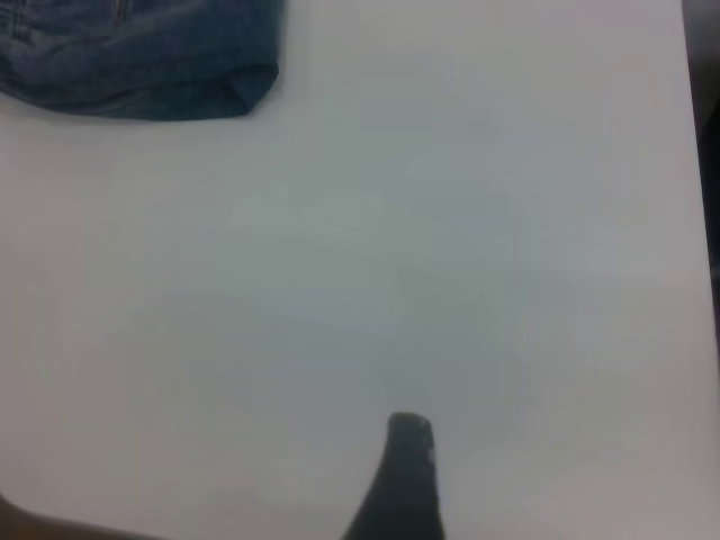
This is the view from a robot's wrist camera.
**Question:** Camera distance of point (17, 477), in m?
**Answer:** Somewhere near 0.405m.

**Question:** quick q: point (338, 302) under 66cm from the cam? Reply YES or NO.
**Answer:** YES

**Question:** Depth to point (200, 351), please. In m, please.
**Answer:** It's 0.445m away.

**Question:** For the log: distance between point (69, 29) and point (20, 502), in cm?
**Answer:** I'd say 35.5cm.

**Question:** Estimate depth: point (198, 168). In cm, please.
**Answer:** It's 51.9cm away.

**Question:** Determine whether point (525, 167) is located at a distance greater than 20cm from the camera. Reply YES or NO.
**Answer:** YES

